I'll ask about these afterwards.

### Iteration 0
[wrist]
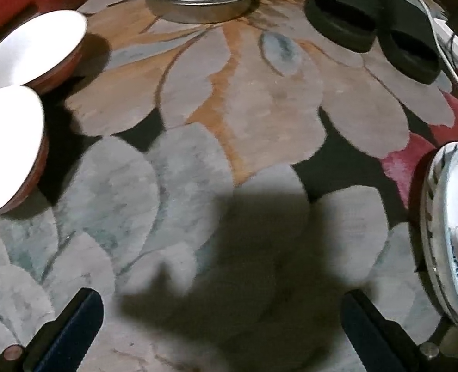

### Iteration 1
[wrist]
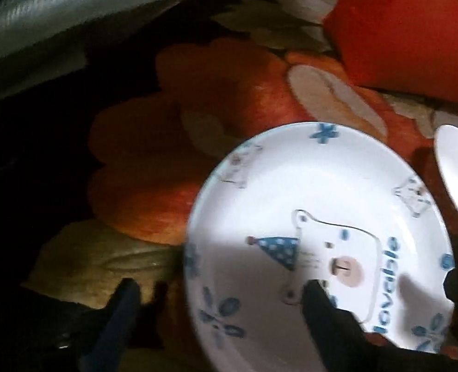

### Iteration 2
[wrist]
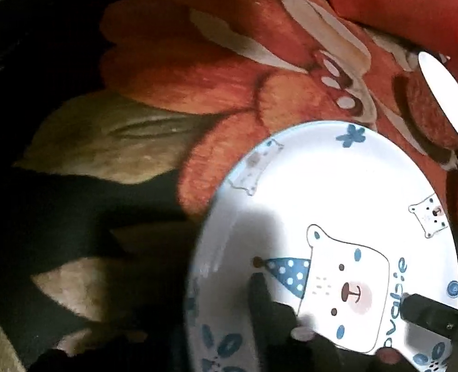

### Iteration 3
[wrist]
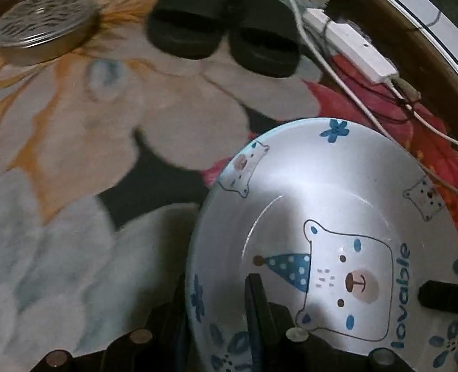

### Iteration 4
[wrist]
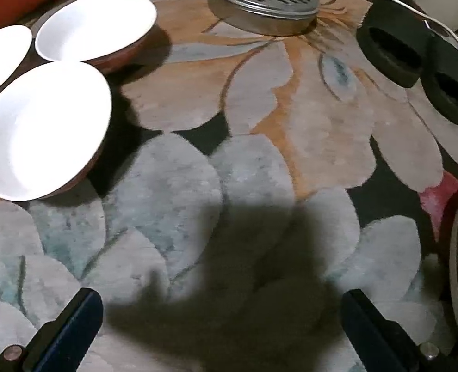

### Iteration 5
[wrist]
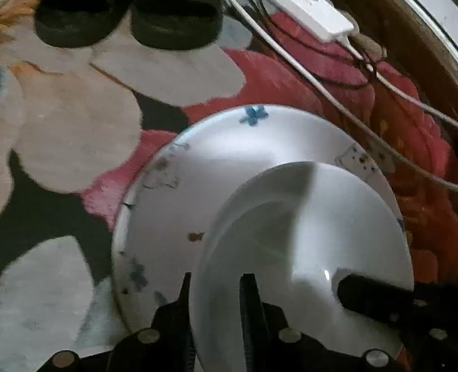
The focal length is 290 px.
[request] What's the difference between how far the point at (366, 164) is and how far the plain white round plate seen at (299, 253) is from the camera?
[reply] Approximately 0.057 m
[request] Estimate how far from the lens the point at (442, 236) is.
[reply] Approximately 0.288 m
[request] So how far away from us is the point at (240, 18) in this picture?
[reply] Approximately 0.309 m
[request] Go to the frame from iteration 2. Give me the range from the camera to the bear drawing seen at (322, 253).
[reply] Approximately 0.141 m
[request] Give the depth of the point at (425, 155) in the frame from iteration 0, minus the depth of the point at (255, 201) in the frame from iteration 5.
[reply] 0.126 m
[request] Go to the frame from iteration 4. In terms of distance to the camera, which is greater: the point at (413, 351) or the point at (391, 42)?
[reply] The point at (391, 42)
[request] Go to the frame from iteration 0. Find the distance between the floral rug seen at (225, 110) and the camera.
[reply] Approximately 0.238 m
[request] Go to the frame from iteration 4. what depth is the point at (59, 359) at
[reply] Approximately 0.064 m
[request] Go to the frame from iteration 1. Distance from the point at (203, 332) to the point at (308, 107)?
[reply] Approximately 0.200 m
